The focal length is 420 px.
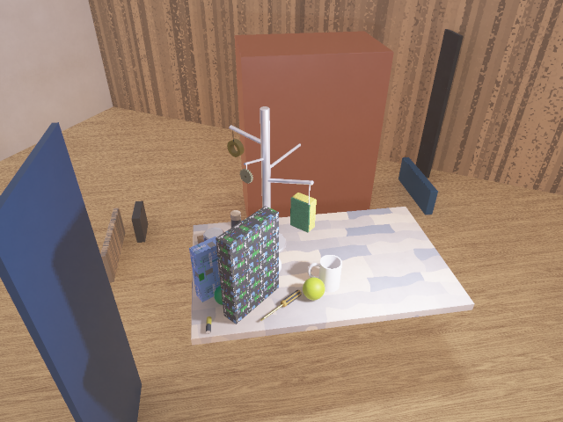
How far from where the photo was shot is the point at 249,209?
2.932 metres

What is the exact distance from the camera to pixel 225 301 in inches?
45.76

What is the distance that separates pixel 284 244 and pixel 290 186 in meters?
1.459

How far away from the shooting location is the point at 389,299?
1.264 meters

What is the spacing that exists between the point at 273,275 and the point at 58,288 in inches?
23.59

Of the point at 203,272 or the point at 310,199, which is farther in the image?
the point at 310,199

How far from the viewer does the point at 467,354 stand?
2.216 meters

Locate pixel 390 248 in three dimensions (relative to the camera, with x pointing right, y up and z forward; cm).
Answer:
(37.6, -12.9, 145.8)

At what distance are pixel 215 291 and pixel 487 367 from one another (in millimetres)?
1657

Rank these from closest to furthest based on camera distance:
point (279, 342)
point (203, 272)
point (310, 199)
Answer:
point (203, 272), point (310, 199), point (279, 342)

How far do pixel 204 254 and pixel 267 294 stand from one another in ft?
0.773

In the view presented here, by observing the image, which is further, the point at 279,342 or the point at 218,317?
the point at 279,342

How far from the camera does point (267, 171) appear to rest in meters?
1.289

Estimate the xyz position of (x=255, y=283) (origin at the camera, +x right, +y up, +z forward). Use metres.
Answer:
(-0.073, -0.203, 1.180)

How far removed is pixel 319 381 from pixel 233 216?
1244 millimetres

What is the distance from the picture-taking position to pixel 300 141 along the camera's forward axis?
269.4 cm

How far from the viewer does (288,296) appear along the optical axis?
124.2 centimetres

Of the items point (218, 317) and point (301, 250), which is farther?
point (301, 250)

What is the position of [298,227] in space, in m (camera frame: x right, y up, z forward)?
(0.054, -0.051, 1.331)

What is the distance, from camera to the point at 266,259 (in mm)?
1180

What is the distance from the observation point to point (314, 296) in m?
1.224

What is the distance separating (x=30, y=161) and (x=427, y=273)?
3.915ft

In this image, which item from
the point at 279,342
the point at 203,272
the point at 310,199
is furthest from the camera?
the point at 279,342
